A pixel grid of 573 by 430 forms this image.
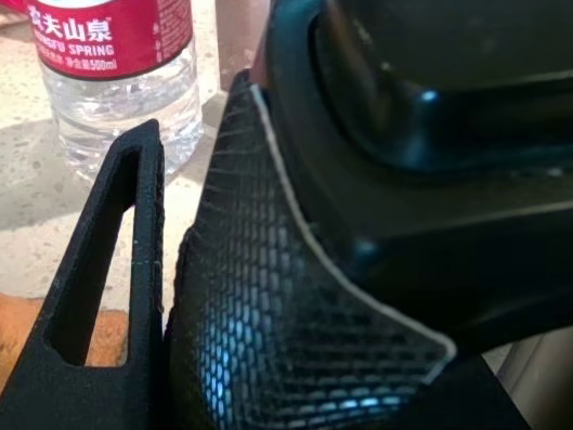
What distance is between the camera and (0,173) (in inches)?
11.88

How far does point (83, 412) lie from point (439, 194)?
50 mm

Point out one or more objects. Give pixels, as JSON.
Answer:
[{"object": "textured handle", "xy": [296, 309]}]

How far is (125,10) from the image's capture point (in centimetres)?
23.3

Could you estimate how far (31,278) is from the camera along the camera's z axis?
0.264 m

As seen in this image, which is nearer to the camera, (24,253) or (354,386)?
(354,386)

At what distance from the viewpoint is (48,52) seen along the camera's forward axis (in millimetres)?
248

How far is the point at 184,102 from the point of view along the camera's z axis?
0.938 ft

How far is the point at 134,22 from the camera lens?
0.238m

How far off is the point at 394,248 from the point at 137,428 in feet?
0.140

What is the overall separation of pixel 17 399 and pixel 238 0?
24.2 centimetres

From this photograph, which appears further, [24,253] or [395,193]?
[24,253]

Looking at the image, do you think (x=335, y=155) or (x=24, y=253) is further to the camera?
(x=24, y=253)

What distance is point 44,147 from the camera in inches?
12.37

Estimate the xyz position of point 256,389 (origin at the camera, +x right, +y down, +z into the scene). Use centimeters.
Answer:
(-0.3, 1.6, 6.4)

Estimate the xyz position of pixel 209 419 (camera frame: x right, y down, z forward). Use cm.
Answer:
(-0.8, 2.0, 7.1)

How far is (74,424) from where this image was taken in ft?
0.254
